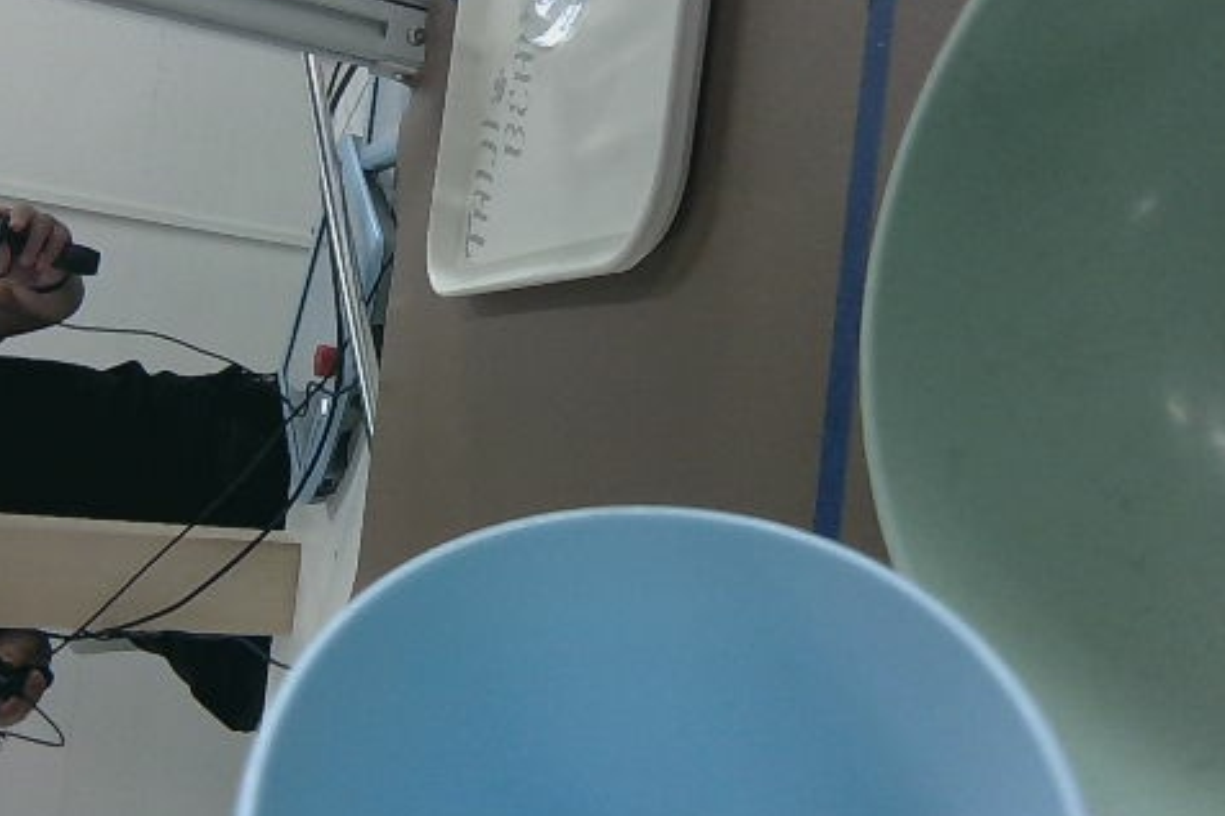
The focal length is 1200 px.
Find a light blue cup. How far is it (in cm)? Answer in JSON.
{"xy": [631, 722], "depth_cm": 16.0}
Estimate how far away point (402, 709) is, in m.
0.147
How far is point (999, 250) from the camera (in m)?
0.189
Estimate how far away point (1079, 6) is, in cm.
17.3
